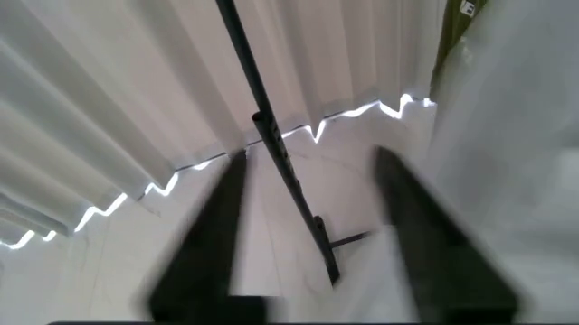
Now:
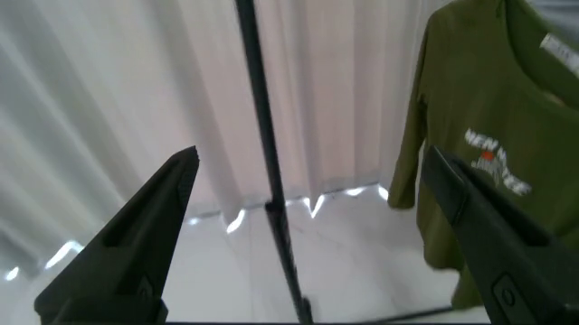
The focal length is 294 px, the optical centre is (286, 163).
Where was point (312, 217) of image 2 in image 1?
[315, 142]
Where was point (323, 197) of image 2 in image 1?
[324, 122]
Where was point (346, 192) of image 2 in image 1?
[347, 114]
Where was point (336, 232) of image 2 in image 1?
[341, 153]
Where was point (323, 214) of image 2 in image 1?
[326, 138]
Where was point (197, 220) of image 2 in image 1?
[205, 164]
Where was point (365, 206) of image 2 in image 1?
[368, 124]
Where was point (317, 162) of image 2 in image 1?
[312, 86]
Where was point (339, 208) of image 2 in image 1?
[342, 130]
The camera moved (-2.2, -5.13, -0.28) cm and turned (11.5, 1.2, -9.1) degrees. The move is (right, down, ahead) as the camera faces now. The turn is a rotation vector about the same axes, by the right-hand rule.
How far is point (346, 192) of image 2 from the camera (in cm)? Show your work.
Same point in image 1: (347, 114)
Lens distortion: small
Without the rotation = (347, 114) rotated by (-11.5, -1.2, 9.1) degrees = (342, 183)
Shift in y = 183 − 192 = -9 px, too small to triangulate
Depth ≈ 146.7 cm
